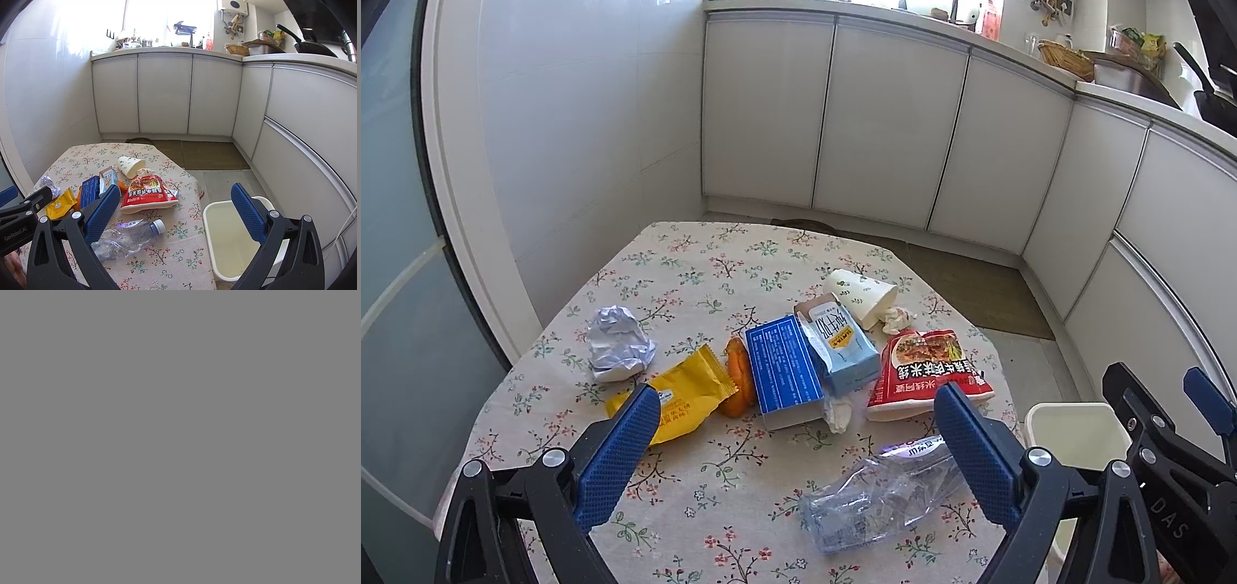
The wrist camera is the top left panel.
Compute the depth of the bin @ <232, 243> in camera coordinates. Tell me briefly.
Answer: I'd estimate 367 millimetres.
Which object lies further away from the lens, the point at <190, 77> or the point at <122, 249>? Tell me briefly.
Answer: The point at <190, 77> is deeper.
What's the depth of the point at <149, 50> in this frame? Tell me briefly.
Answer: Maybe 785 millimetres.
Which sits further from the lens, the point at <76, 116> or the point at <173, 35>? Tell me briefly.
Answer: The point at <173, 35> lies farther out.
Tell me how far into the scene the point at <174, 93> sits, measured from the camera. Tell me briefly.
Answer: That's 961 millimetres.
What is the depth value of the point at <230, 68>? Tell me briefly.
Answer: Its depth is about 855 millimetres.
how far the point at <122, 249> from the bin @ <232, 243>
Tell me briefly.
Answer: Somewhere around 373 millimetres.
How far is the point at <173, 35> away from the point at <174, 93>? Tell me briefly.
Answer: It comes to 692 millimetres.
